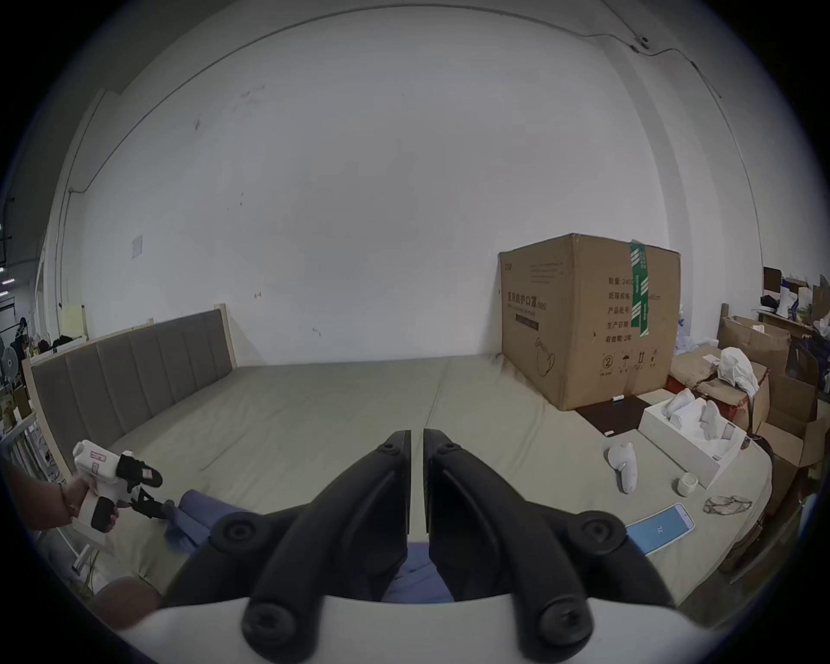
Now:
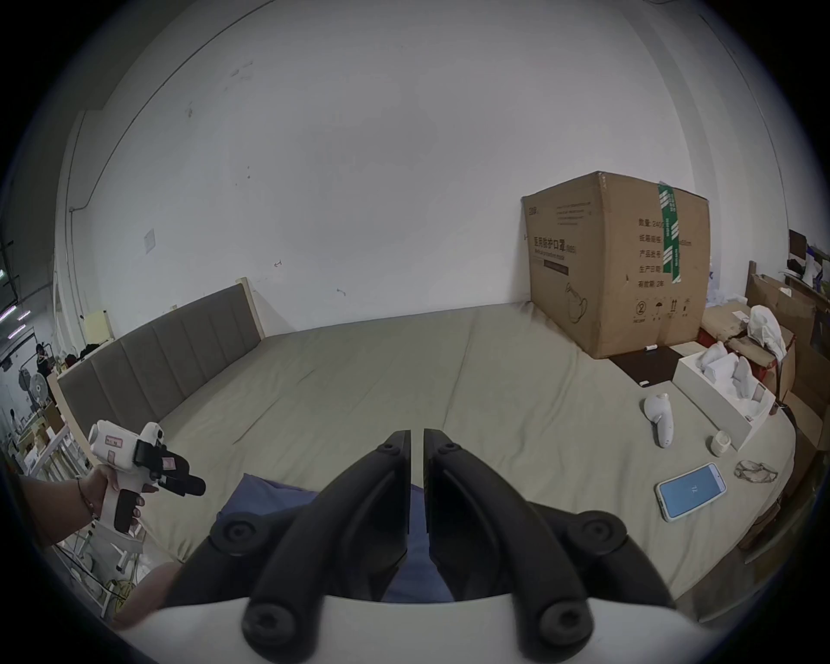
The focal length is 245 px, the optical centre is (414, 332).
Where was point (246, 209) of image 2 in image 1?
[234, 235]
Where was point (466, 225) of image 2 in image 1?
[443, 277]
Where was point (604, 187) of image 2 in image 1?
[577, 248]
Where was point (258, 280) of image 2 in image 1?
[236, 308]
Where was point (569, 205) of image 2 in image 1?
[543, 264]
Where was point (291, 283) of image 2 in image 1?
[269, 316]
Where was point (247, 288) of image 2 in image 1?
[225, 314]
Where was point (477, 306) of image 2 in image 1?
[448, 355]
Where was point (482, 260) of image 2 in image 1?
[457, 311]
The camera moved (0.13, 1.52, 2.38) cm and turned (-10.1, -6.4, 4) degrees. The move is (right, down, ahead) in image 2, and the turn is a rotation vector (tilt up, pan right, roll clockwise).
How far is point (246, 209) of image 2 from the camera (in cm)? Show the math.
Same point in image 1: (234, 235)
Lens distortion: too large to triangulate
Depth by eye ~ 104.9 cm
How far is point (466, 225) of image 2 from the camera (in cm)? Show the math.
Same point in image 1: (443, 277)
Lens distortion: small
Without the rotation = (443, 277) rotated by (10.1, 6.4, -4) degrees = (468, 225)
Disparity in x = 468 - 466 = 2 px, too small to triangulate
Depth by eye ~ 103.0 cm
